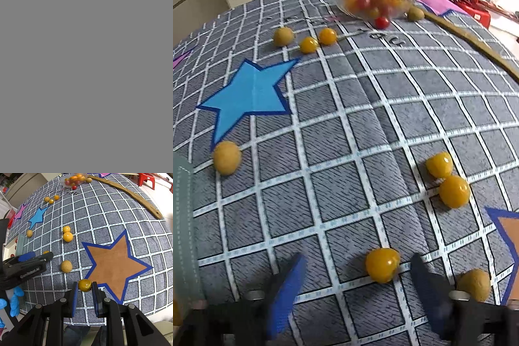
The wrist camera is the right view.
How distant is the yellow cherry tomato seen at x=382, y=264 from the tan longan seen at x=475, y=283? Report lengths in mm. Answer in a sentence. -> distance from the tan longan seen at x=475, y=283 to the yellow cherry tomato seen at x=382, y=264 is roughly 64 millimeters
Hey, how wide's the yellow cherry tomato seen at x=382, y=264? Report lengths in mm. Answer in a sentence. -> Side to side, the width of the yellow cherry tomato seen at x=382, y=264 is about 21 millimeters.
